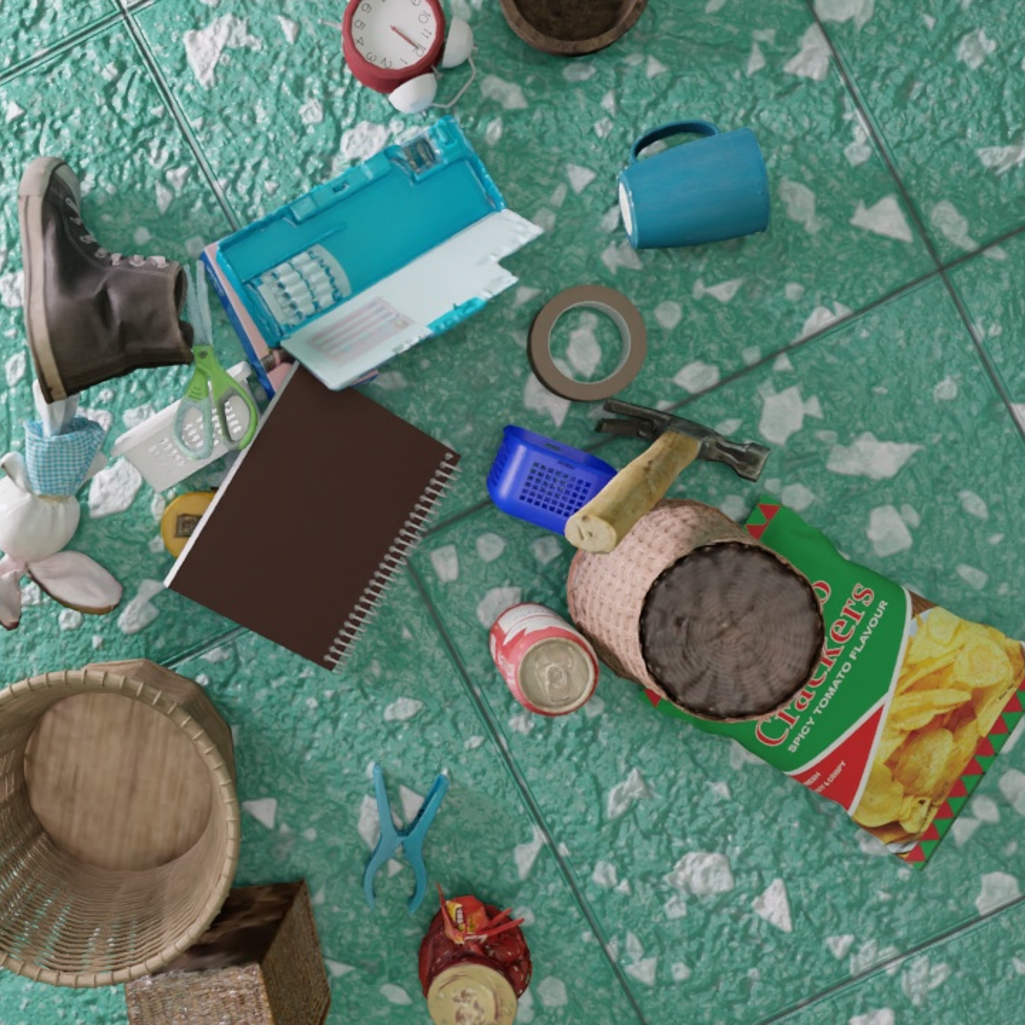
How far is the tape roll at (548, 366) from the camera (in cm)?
106.9
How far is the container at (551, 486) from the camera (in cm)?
103.5
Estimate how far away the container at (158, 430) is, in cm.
106.0
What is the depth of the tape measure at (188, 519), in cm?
108.6
